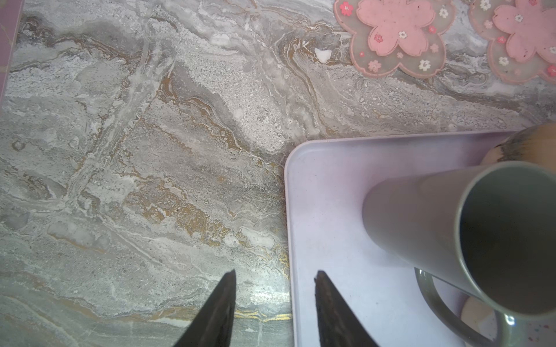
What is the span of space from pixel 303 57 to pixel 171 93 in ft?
0.543

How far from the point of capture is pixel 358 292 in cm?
21.1

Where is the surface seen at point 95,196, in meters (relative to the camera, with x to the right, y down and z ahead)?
(-0.204, 0.028, 0.220)

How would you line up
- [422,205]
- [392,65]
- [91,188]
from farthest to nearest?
1. [392,65]
2. [91,188]
3. [422,205]

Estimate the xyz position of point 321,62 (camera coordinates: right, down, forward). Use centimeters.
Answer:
(5.7, -12.6, 24.3)

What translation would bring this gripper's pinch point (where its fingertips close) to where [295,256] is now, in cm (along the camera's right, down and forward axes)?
(2.2, 3.8, 11.8)

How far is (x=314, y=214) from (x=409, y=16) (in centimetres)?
26.7

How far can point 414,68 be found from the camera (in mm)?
243

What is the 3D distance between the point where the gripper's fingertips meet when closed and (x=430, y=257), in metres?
0.106

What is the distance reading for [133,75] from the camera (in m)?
0.237

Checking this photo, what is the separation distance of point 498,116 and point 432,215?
228 mm

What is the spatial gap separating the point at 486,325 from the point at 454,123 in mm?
198

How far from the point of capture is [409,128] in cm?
23.6

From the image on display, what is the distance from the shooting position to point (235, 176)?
0.740 feet

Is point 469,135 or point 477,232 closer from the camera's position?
point 477,232

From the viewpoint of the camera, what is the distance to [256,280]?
0.699 feet

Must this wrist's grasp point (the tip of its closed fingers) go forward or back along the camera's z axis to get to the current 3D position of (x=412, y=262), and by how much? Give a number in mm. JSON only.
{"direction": "forward", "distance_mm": 60}

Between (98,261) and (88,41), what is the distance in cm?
24.7

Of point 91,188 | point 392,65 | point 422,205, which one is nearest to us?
point 422,205

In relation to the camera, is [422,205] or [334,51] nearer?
[422,205]

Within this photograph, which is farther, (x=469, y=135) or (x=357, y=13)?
(x=357, y=13)

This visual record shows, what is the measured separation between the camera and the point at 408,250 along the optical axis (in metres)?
0.150

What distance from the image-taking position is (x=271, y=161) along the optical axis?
0.228 metres

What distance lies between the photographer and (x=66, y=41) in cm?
24.0

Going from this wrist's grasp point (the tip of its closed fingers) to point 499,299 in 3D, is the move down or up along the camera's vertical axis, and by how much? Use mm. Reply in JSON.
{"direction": "down", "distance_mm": 17}

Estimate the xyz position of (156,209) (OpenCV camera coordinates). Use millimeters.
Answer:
(-134, 42, 220)

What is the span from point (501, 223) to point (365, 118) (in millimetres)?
145
